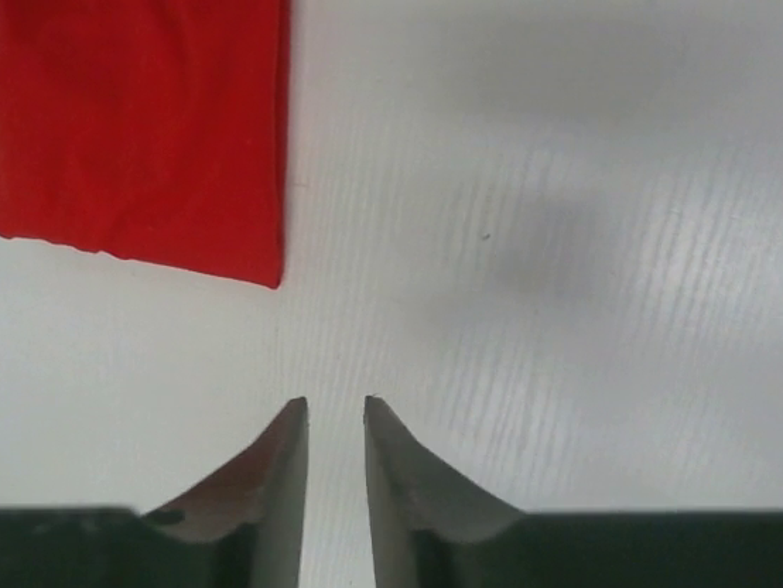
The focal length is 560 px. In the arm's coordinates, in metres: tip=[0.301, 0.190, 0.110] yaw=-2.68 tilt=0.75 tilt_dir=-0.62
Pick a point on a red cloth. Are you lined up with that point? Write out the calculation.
Red cloth: at (132, 116)
Going straight down, the gripper lands at: (434, 328)
Offset right in the picture ≈ -0.128 m
Offset up in the picture ≈ 0.089 m
Picture right, in the arm's axes = (cos(yaw), sin(yaw)) = (cos(-2.68), sin(-2.68)) = (-0.895, -0.445)
Picture up, in the arm's axes = (-sin(yaw), cos(yaw)) = (0.445, -0.895)
Move = offset right · picture right + offset up · picture up = -0.128 · (-0.895, -0.445) + 0.089 · (0.445, -0.895) = (0.154, -0.023) m
New position = tip + move = (0.301, 0.190) + (0.154, -0.023) = (0.455, 0.167) m
Length of the move = √(0.154² + (-0.023)²) = 0.156 m
Lined up (within 0.02 m)? 0.156 ≥ 0.02, so no
